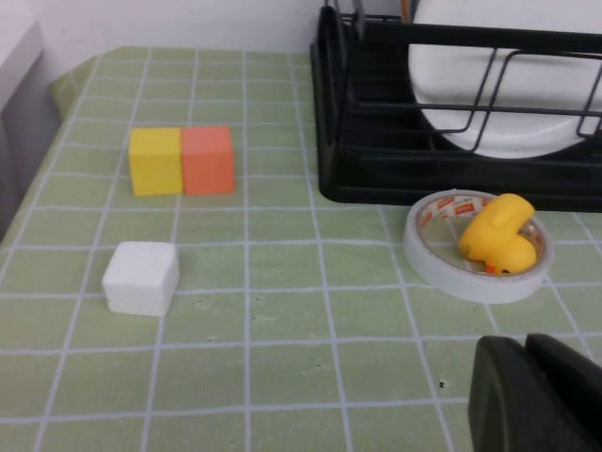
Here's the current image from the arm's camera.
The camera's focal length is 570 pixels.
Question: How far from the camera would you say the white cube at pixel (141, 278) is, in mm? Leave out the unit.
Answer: 331

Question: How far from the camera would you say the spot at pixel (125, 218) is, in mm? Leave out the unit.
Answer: 411

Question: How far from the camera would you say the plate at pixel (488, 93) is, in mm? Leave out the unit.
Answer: 449

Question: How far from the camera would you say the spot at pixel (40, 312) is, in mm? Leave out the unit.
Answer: 340

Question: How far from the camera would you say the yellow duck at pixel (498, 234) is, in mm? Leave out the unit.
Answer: 370

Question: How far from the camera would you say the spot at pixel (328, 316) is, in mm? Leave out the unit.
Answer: 351

